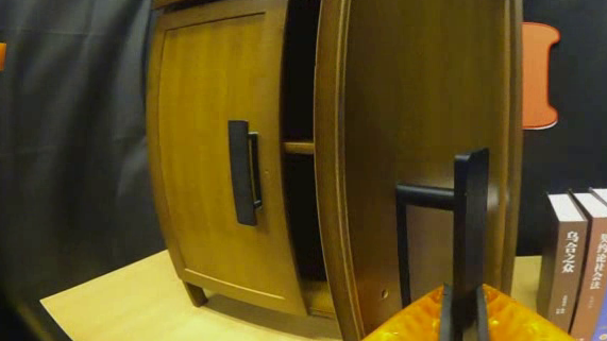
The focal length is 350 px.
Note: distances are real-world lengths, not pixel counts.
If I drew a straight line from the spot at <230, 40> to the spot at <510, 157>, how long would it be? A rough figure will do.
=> 0.42 m.
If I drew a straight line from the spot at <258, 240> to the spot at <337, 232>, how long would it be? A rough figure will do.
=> 0.36 m.
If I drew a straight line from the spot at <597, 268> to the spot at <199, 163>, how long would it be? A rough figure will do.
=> 0.60 m.
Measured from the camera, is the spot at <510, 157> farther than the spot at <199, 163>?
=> Nope.
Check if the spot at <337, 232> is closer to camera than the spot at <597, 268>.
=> Yep.
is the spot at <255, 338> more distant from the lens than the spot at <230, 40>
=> Yep.
